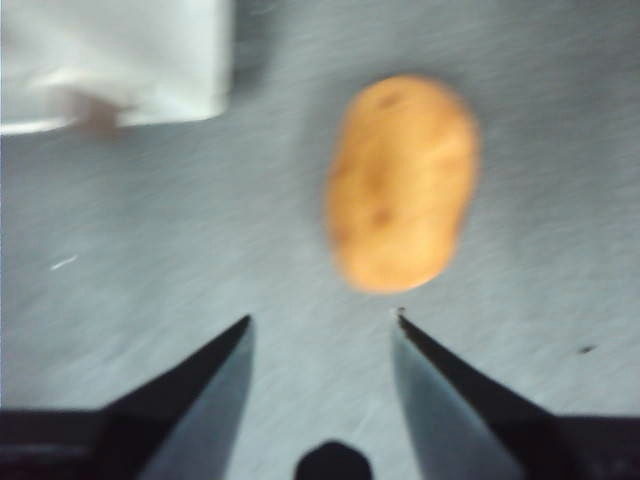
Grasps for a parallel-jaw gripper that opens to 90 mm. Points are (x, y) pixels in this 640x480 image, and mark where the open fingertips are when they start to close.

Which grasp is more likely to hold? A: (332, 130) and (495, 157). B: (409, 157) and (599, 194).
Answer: A

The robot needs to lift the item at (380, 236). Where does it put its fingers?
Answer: [[317, 169], [488, 212]]

